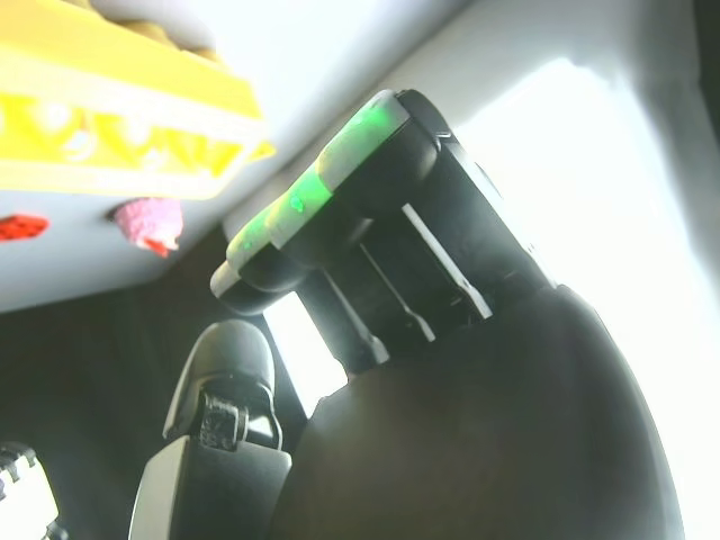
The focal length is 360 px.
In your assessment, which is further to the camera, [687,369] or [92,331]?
[92,331]

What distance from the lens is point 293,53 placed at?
0.270 meters

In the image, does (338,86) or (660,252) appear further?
(338,86)

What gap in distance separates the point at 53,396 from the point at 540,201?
2.705 ft

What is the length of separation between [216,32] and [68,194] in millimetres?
228

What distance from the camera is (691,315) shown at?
0.267 meters

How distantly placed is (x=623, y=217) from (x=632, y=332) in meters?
0.095

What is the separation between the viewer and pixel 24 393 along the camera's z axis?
0.608 m

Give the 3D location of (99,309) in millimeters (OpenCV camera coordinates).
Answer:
(-518, 54, 665)

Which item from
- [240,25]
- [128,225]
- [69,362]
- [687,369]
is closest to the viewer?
[240,25]

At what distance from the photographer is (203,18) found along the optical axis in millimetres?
209

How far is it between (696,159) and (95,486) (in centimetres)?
96.5

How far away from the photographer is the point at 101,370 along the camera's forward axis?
2.180 ft

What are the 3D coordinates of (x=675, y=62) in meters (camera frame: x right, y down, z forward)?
(0.204, -0.151, 0.247)

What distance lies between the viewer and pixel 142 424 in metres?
0.688

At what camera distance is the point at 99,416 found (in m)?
0.660

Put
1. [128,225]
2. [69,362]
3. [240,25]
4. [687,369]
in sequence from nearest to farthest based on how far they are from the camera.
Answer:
[240,25], [687,369], [128,225], [69,362]

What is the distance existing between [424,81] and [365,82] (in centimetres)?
5.9

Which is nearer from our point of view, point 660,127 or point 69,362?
point 660,127

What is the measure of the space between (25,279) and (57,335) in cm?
21.4

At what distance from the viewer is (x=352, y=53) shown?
30.1 centimetres

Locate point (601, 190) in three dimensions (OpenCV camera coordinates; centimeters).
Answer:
(16.4, -6.7, 27.1)

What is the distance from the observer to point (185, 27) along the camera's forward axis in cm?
21.0
